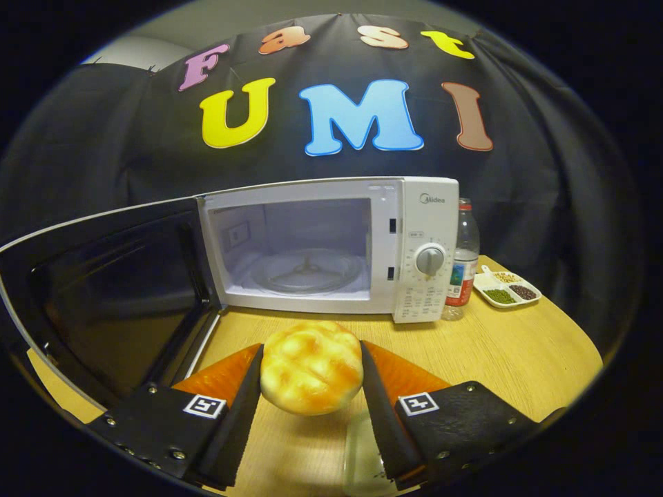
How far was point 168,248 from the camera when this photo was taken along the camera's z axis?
0.243m

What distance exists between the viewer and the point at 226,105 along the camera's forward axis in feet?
1.878

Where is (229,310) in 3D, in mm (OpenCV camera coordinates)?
(-185, 131, 370)

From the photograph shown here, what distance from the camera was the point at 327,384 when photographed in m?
0.095

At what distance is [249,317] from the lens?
35.0 cm

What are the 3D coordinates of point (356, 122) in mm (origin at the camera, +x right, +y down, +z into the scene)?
(77, -409, 546)

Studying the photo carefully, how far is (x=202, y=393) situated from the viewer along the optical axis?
0.068 m

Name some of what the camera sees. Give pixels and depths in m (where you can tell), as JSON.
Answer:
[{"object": "wooden table", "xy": [507, 352]}, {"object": "bottle", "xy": [465, 259], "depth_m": 0.298}, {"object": "glass turntable", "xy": [306, 270]}, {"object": "bun", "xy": [311, 367], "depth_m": 0.103}, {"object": "microwave door", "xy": [106, 290]}]

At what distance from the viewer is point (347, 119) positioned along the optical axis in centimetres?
54.7

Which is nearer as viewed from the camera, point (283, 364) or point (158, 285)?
point (283, 364)

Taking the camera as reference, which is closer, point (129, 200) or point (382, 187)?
point (382, 187)

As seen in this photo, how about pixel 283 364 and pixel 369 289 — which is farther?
pixel 369 289

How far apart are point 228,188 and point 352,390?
2.414 ft

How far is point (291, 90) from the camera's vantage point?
542mm

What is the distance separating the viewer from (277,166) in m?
0.623

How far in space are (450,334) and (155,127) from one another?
121.6 centimetres

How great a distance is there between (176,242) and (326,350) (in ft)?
0.882

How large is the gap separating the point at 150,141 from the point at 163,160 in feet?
0.505
